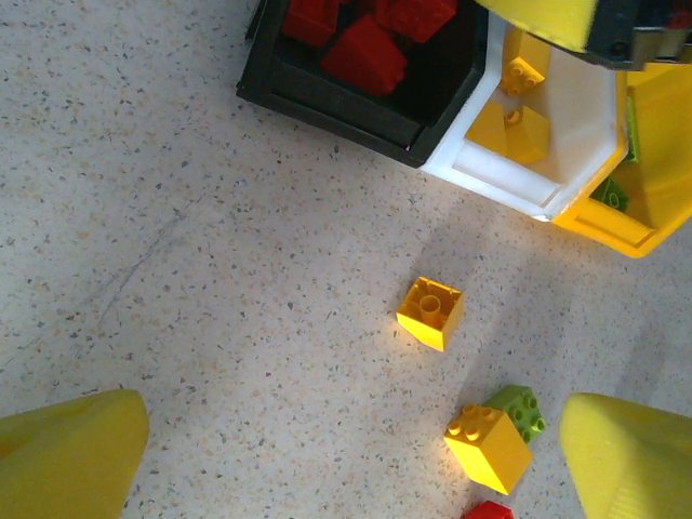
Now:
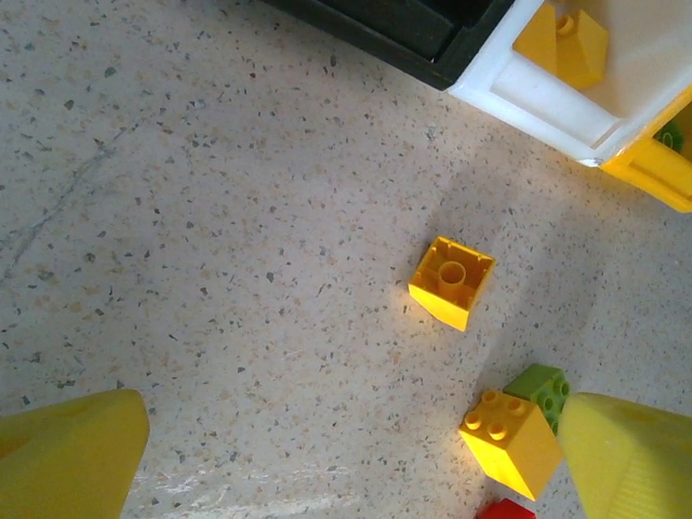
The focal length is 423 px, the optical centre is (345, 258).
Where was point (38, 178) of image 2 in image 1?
[137, 234]
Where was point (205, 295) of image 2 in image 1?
[244, 317]
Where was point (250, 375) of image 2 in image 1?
[274, 379]
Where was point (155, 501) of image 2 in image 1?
[203, 471]
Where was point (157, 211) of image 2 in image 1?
[212, 256]
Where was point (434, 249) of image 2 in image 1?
[416, 286]
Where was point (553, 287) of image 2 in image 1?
[522, 320]
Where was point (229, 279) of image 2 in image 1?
[261, 306]
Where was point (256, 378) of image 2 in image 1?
[279, 382]
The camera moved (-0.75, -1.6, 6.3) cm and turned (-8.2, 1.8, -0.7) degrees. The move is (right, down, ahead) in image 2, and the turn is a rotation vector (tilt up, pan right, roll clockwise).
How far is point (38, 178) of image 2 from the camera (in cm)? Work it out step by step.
Same point in image 1: (137, 234)
Lens distortion: small
With the camera's turn undone = (137, 234) rotated by (8.2, -1.8, 0.7) degrees = (117, 169)
Disparity in x = 117 - 38 = 79 px
Pixels from centre = 117 - 345 = -228 px
Depth = (focal length * move right - pixels from centre * move ahead) / disparity = (423 * (-0.75) - (-228) * 6.3) / 79 = (-317.25 - (-1436.4)) / 79 = 1119.15 / 79 = 14.2 cm
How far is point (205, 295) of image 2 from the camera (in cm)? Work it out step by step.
Same point in image 1: (244, 317)
Lens distortion: small
With the camera's turn undone = (244, 317) rotated by (8.2, -1.8, 0.7) degrees = (231, 255)
Disparity in y = 255 - 295 = -40 px
Pixels from centre = 255 - 258 = -3 px
Depth = (focal length * move down - pixels from centre * move ahead) / disparity = (423 * (-1.6) - (-3) * 6.3) / (-40) = (-676.8 - (-18.9)) / (-40) = -657.9 / (-40) = 16.4 cm
